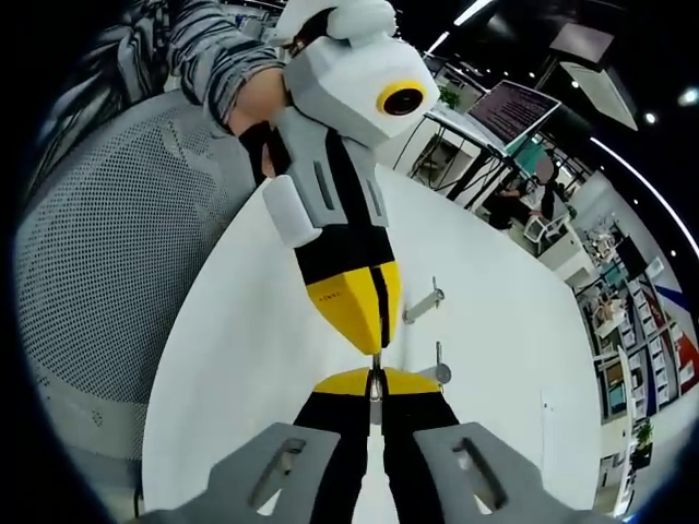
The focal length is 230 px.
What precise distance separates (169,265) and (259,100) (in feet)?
0.618

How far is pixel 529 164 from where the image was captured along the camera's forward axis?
124.6 centimetres

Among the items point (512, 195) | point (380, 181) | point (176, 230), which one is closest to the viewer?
point (176, 230)

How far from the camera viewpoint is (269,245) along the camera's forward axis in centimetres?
25.1

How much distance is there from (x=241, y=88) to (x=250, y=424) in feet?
0.809

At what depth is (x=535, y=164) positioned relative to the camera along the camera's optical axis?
1.228 meters

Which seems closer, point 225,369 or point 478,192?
point 225,369

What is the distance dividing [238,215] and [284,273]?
4.01 inches

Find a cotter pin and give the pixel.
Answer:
(374, 397)

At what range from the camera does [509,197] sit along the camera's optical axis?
1.844m

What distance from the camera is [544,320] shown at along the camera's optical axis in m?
0.436

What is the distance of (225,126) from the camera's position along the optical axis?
0.122 m

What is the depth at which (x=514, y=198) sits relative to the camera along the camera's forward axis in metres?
1.823

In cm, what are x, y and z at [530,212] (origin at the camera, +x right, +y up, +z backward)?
(163.2, 53.5, -179.7)

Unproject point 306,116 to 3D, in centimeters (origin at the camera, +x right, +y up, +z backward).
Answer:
(-2.9, 7.6, -9.6)

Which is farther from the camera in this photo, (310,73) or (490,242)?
(490,242)

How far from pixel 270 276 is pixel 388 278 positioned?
0.152 metres

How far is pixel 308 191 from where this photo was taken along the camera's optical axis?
0.091 m
